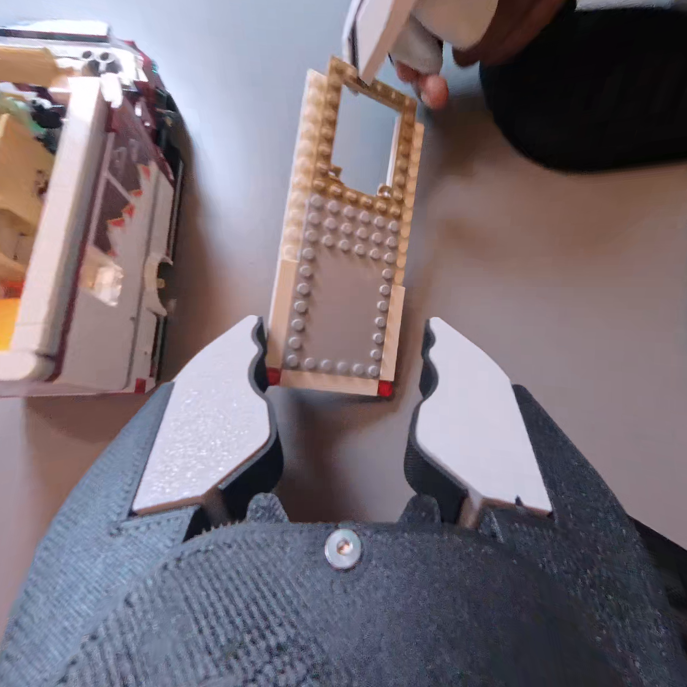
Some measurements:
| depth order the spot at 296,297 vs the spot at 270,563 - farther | the spot at 296,297 |
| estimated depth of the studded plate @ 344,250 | 0.141 metres |
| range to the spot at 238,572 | 0.048 metres |
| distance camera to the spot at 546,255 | 0.185 metres |
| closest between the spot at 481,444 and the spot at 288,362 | the spot at 481,444 |
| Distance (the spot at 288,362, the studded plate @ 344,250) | 0.057 metres |
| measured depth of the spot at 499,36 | 0.173 metres |
